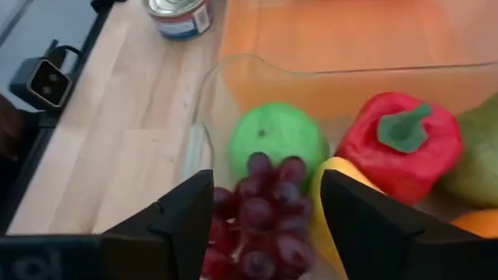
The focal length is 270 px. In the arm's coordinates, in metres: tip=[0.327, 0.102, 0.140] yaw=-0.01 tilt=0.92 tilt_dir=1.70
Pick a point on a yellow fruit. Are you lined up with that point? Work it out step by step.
Yellow fruit: pixel (321, 240)
Going straight down, the gripper lands at: (273, 205)
Offset right in the image ≈ 0.026 m
Offset up in the image ≈ -0.010 m
Image right, in the arm's axes = (cos(yaw), sin(yaw)) = (cos(-0.01), sin(-0.01)) = (1.000, -0.010)
Image up, in the arm's axes = (-sin(yaw), cos(yaw)) = (0.010, 1.000)
Move = offset right * image right + offset up * image up = 0.026 * (1.000, -0.010) + (-0.010) * (0.010, 1.000) = (0.026, -0.010) m
Target = tip + move = (0.327, 0.102) + (0.026, -0.010) = (0.353, 0.092) m
Distance to move = sqrt(0.026^2 + (-0.010)^2) = 0.028 m
Lined up (within 0.02 m)? 0.028 >= 0.02, so no
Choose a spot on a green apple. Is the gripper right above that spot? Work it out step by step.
Green apple: pixel (276, 131)
Going straight down, the gripper lands at: (273, 205)
Offset right in the image ≈ 0.003 m
Offset up in the image ≈ 0.057 m
Image right, in the arm's axes = (cos(yaw), sin(yaw)) = (cos(-0.01), sin(-0.01)) = (1.000, -0.010)
Image up, in the arm's axes = (-sin(yaw), cos(yaw)) = (0.010, 1.000)
Move = offset right * image right + offset up * image up = 0.003 * (1.000, -0.010) + 0.057 * (0.010, 1.000) = (0.004, 0.057) m
Target = tip + move = (0.327, 0.102) + (0.004, 0.057) = (0.331, 0.159) m
Distance to move = sqrt(0.004^2 + 0.057^2) = 0.057 m
Lined up (within 0.02 m)? 0.057 >= 0.02, so no
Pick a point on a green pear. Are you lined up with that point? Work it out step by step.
Green pear: pixel (475, 182)
Going straight down, the gripper lands at: (273, 205)
Offset right in the image ≈ 0.127 m
Offset up in the image ≈ 0.022 m
Image right, in the arm's axes = (cos(yaw), sin(yaw)) = (cos(-0.01), sin(-0.01)) = (1.000, -0.010)
Image up, in the arm's axes = (-sin(yaw), cos(yaw)) = (0.010, 1.000)
Move = offset right * image right + offset up * image up = 0.127 * (1.000, -0.010) + 0.022 * (0.010, 1.000) = (0.127, 0.021) m
Target = tip + move = (0.327, 0.102) + (0.127, 0.021) = (0.454, 0.123) m
Distance to move = sqrt(0.127^2 + 0.021^2) = 0.129 m
Lined up (within 0.02 m)? 0.129 >= 0.02, so no
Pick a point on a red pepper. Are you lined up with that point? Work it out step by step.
Red pepper: pixel (400, 143)
Going straight down, the gripper lands at: (273, 205)
Offset right in the image ≈ 0.080 m
Offset up in the image ≈ 0.041 m
Image right, in the arm's axes = (cos(yaw), sin(yaw)) = (cos(-0.01), sin(-0.01)) = (1.000, -0.010)
Image up, in the arm's axes = (-sin(yaw), cos(yaw)) = (0.010, 1.000)
Move = offset right * image right + offset up * image up = 0.080 * (1.000, -0.010) + 0.041 * (0.010, 1.000) = (0.080, 0.040) m
Target = tip + move = (0.327, 0.102) + (0.080, 0.040) = (0.407, 0.142) m
Distance to move = sqrt(0.080^2 + 0.040^2) = 0.089 m
Lined up (within 0.02 m)? 0.089 >= 0.02, so no
